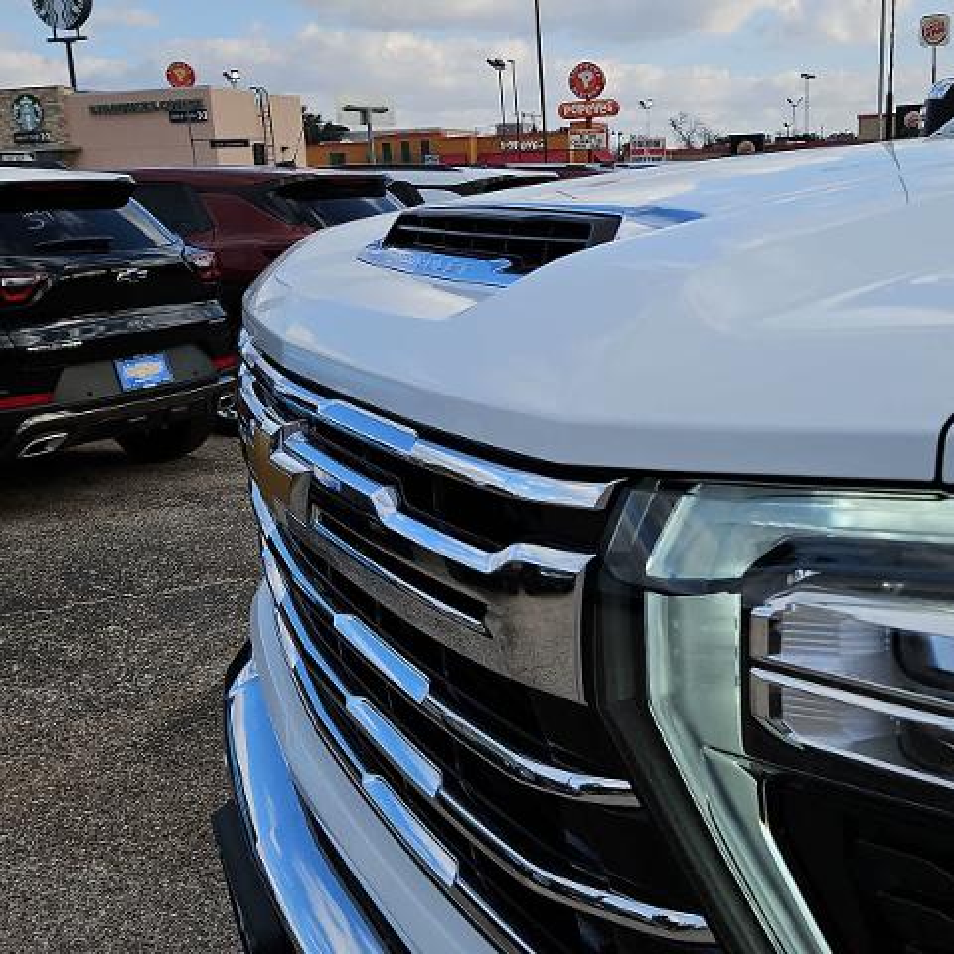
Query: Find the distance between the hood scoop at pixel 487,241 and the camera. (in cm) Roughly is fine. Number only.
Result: 395
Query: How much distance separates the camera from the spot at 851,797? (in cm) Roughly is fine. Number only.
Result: 323
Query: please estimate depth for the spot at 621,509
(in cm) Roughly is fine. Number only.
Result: 331
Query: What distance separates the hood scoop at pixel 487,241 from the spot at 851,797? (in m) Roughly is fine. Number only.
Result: 1.48
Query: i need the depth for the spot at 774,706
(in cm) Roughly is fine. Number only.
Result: 324
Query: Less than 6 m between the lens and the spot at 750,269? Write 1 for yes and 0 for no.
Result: 1
